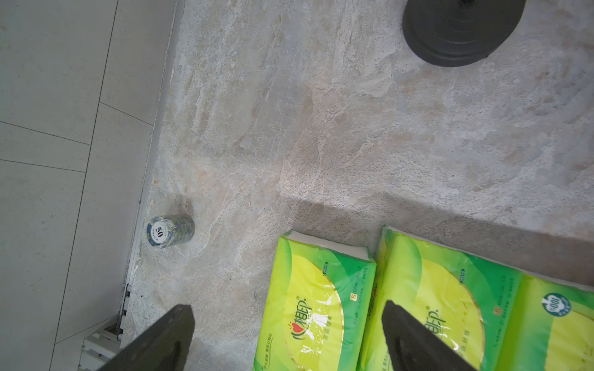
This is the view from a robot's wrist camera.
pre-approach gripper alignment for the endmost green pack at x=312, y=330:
Right: 0.022 metres, down: 0.100 metres.
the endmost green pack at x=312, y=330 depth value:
0.189 metres.
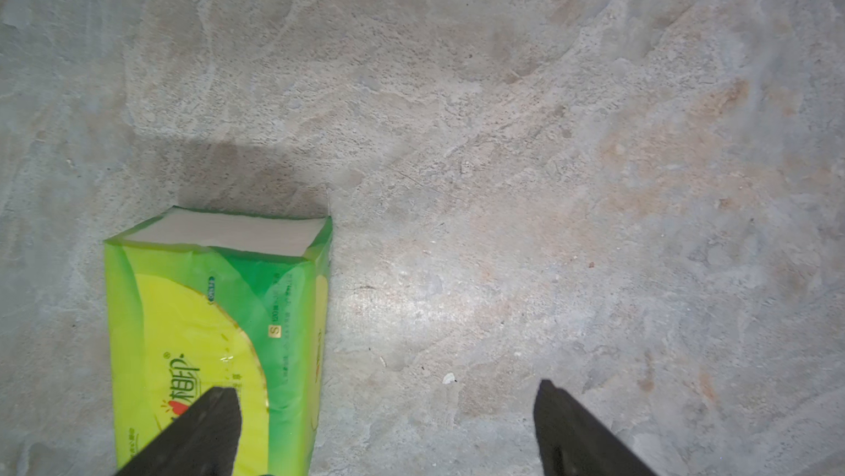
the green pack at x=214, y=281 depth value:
0.162 metres.
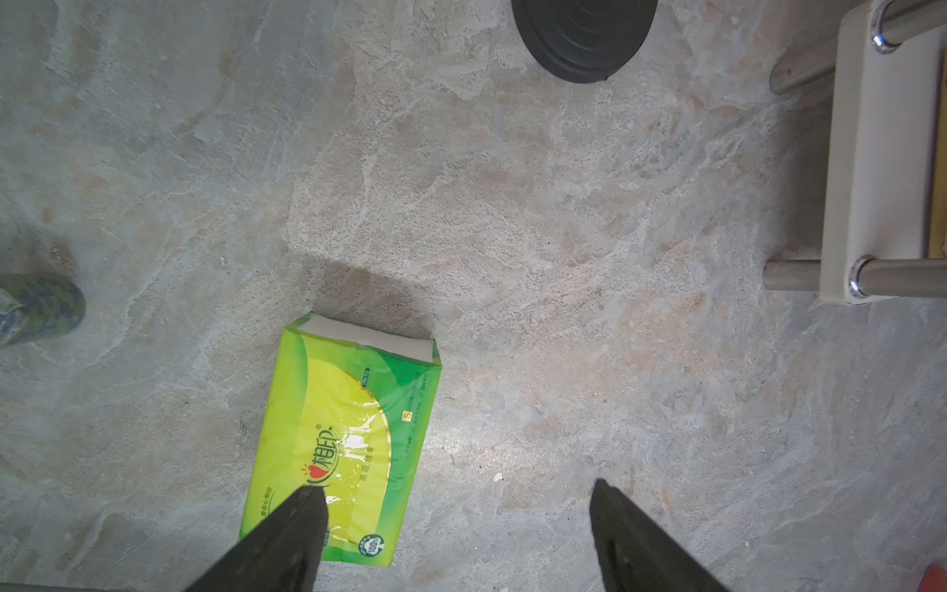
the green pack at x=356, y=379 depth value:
0.190 metres.
